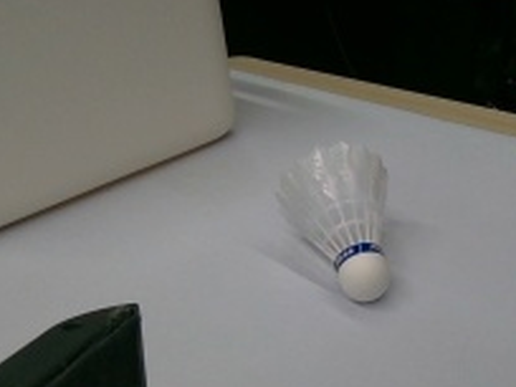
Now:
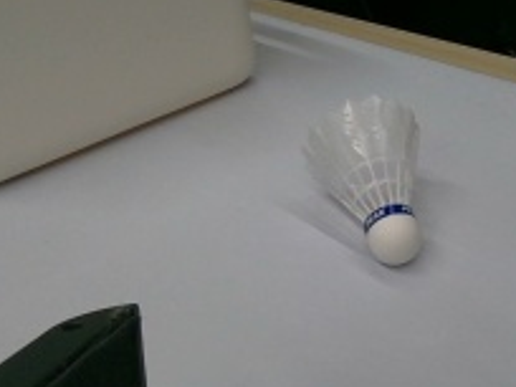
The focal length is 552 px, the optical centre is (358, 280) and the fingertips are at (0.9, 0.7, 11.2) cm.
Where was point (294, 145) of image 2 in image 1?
[269, 191]
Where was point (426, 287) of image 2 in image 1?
[397, 322]
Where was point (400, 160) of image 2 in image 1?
[368, 202]
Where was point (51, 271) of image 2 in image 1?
[30, 316]
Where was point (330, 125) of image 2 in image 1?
[301, 170]
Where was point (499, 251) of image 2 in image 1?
[467, 286]
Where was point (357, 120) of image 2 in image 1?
[326, 165]
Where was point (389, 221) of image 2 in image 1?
[358, 259]
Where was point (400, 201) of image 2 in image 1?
[369, 240]
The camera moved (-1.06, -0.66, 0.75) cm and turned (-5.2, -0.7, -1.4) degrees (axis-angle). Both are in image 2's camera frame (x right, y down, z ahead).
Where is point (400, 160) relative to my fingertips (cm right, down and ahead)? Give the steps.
Same point in image 1: (368, 202)
Lens distortion: small
Without the rotation = (368, 202) rotated by (5.2, 0.7, 1.4) degrees = (378, 150)
Shift in x = 378 − 400 = -22 px
Pixels from centre = 378 − 358 = 20 px
Depth = (focal length × move right − pixels from centre × move ahead) ÷ shift = (552 × (-1.06) − 20 × 0.75) ÷ (-22) = (-585.12 − 15) ÷ (-22) = -600.12 ÷ (-22) = 27.3 cm
Right of the camera = (x − centre x) × depth ÷ focal length = (400 − 358) × 27.3 ÷ 552 = 2.1 cm
Down from the camera = (y − centre y) × depth ÷ focal length = (160 − 280) × 27.3 ÷ 552 = -5.9 cm
From the fingertips = (right, down, depth) − fingertips = (2.1, -5.9, 27.3) − (0.9, 0.7, 11.2) = (1.2, -6.6, 16.1) cm
Between the fingers? no
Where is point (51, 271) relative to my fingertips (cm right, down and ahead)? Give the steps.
Same point in image 1: (30, 316)
Lens distortion: small
Without the rotation = (30, 316) rotated by (5.2, 0.7, 1.4) degrees = (39, 258)
Shift in y = 258 − 271 = -13 px
Pixels from centre = 258 − 280 = -22 px
Depth = (focal length × move down − pixels from centre × move ahead) ÷ shift = (552 × (-0.66) − (-22) × 0.75) ÷ (-13) = (-364.32 − (-16.5)) ÷ (-13) = -347.82 ÷ (-13) = 26.8 cm
Right of the camera = (x − centre x) × depth ÷ focal length = (51 − 358) × 26.8 ÷ 552 = -14.9 cm
Down from the camera = (y − centre y) × depth ÷ focal length = (271 − 280) × 26.8 ÷ 552 = -0.4 cm
From the fingertips = (right, down, depth) − fingertips = (-14.9, -0.4, 26.8) − (0.9, 0.7, 11.2) = (-15.8, -1.1, 15.6) cm
Between the fingers? no
